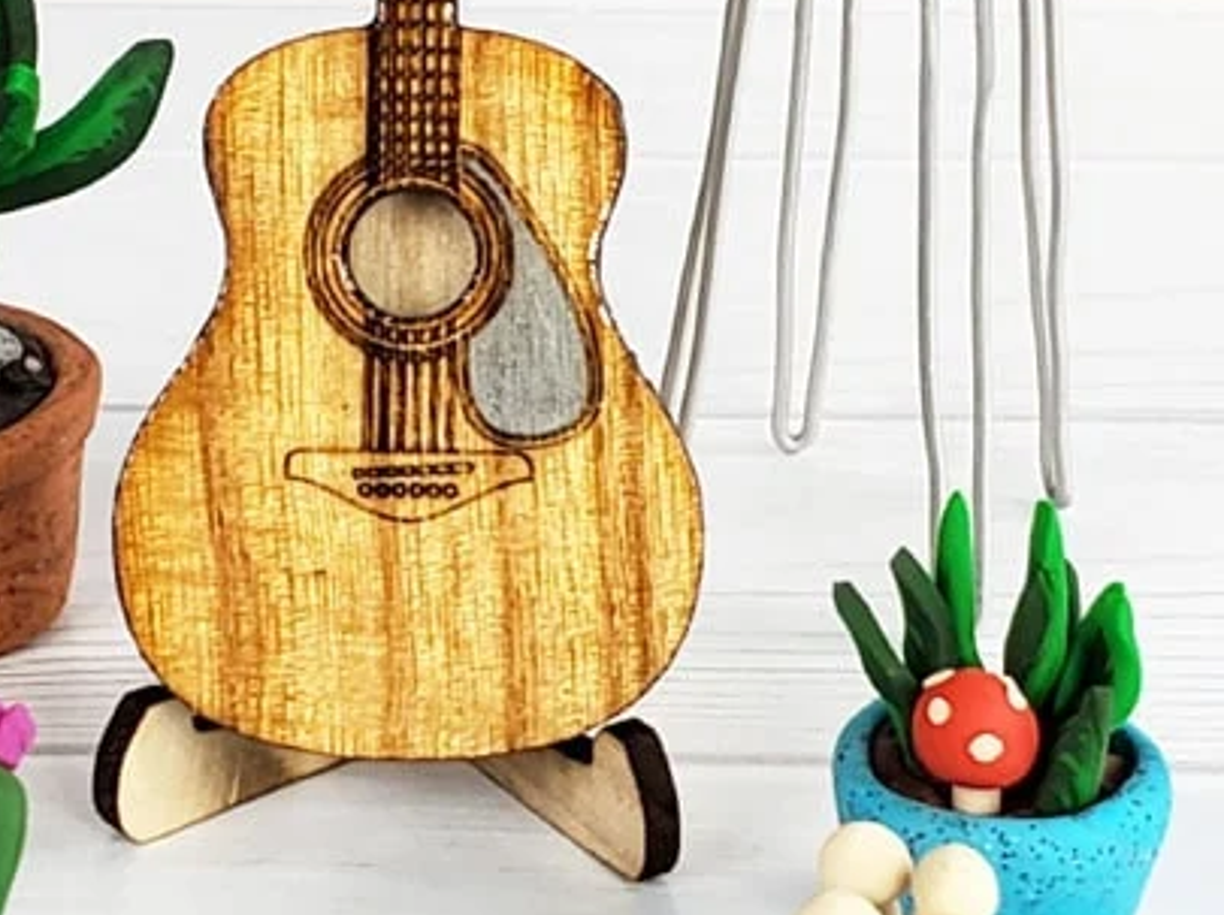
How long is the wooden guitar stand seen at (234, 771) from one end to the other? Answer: Physically, the wooden guitar stand seen at (234, 771) is about 0.038 m in length.
